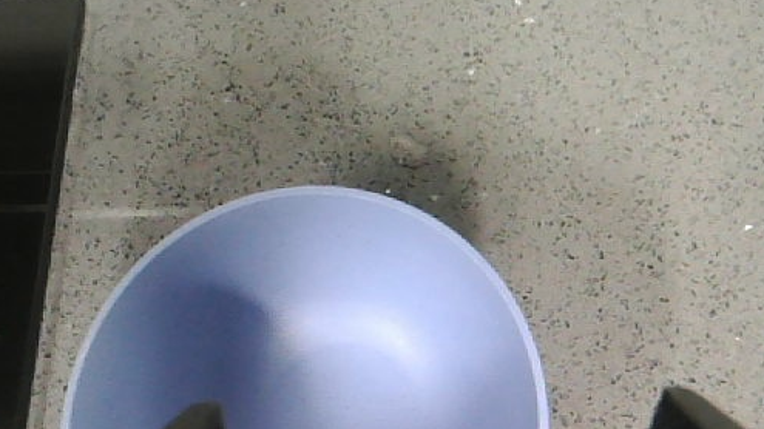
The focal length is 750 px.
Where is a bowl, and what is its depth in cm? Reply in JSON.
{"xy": [363, 347], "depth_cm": 29.9}
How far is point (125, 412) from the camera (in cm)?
25.2
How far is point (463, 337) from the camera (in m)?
0.274
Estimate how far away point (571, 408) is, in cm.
29.8
